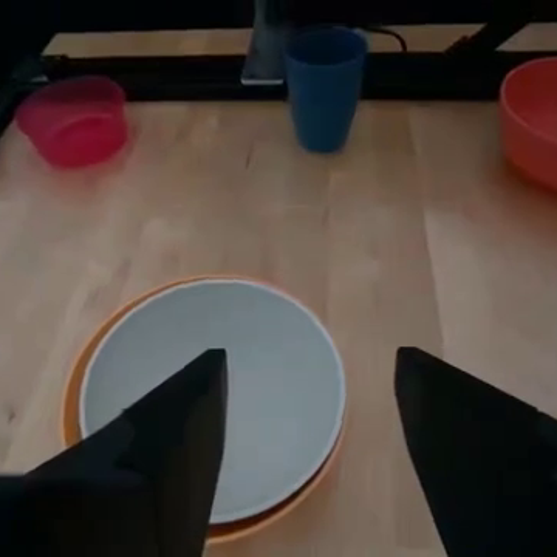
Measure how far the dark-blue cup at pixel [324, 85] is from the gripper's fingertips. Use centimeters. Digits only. 40.8
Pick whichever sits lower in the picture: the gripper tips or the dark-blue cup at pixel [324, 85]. the gripper tips
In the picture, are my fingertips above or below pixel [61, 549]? above
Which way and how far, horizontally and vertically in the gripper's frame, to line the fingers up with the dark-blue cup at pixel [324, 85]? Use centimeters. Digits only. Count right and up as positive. 4.5, 6.9
